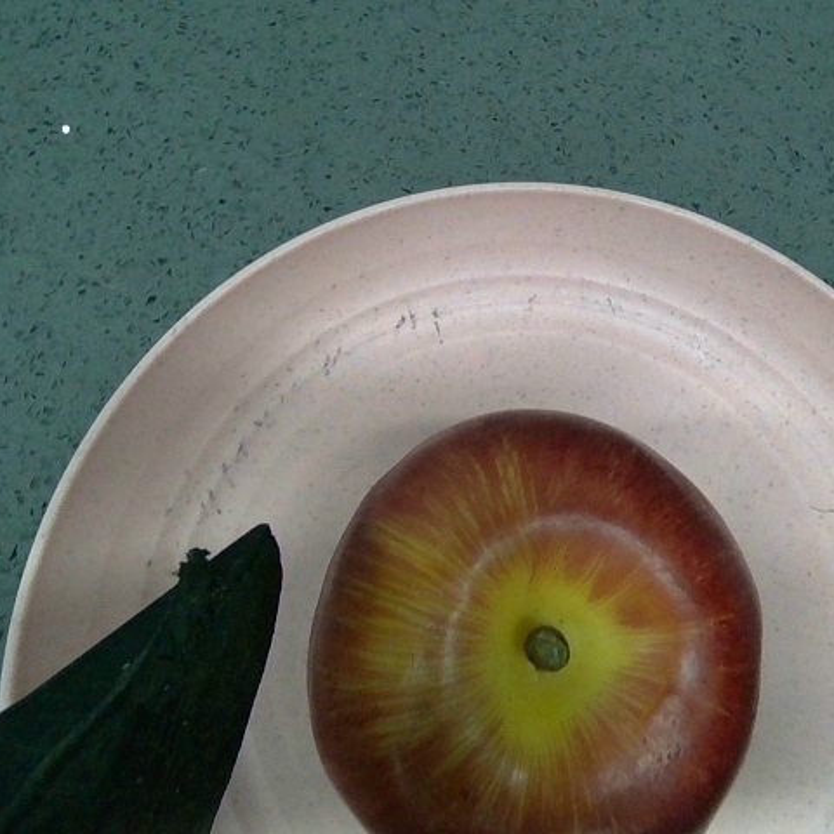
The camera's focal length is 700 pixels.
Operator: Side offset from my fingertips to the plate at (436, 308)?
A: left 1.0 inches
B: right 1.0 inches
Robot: A
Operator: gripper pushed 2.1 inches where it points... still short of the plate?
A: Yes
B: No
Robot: A
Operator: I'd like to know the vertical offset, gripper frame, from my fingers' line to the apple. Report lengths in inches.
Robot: down 0.4 inches
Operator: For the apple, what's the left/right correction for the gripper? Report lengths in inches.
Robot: left 0.2 inches
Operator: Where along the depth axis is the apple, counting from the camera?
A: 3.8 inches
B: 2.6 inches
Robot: A
